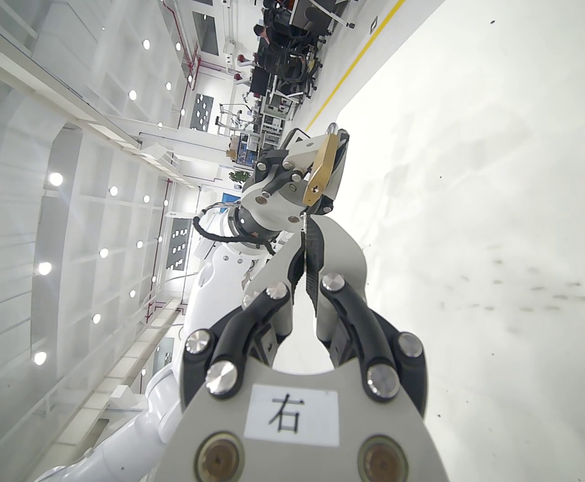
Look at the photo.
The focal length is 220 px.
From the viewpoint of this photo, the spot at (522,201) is 17.0 cm away.
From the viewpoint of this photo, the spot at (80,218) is 355.8 cm away.
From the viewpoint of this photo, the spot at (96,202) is 390.5 cm away.
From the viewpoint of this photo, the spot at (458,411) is 19.2 cm away.
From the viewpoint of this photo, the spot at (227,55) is 621.6 cm away.
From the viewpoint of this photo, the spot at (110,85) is 371.5 cm away.
